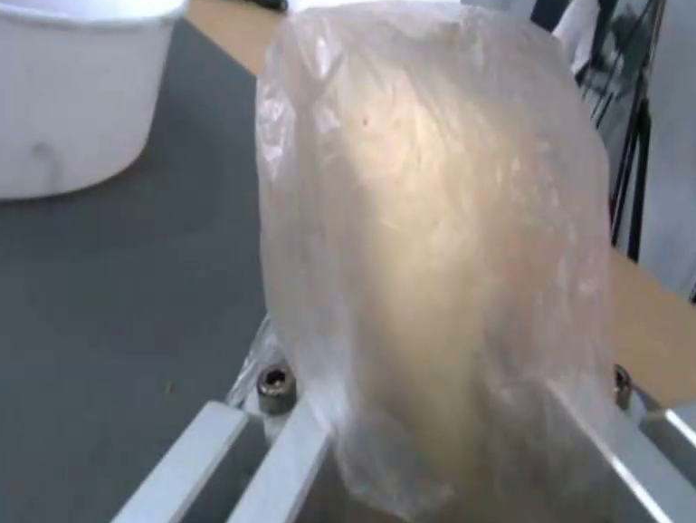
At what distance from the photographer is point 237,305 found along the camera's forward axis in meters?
0.285

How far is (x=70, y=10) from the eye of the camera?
15.57 inches

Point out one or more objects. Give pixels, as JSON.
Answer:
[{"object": "clear bag", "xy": [436, 246]}]

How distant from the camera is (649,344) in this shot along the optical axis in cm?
44.2

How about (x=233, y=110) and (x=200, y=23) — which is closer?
(x=233, y=110)

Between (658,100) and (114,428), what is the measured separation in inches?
116.16

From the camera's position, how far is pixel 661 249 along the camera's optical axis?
2.499 m

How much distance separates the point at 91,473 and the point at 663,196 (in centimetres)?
299.8

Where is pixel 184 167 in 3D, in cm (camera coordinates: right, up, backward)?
(-13.4, 5.8, -36.9)

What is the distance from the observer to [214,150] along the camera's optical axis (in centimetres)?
40.2

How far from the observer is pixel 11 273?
250 millimetres

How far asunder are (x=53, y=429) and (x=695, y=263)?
10.051ft

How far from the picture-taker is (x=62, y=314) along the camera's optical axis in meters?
0.241

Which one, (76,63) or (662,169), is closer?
(76,63)

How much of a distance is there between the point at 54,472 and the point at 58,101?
0.501ft

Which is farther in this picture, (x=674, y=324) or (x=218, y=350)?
(x=674, y=324)

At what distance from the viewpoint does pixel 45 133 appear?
0.259 m

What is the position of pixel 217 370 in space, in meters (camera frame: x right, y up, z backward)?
(-0.071, -0.045, -0.247)
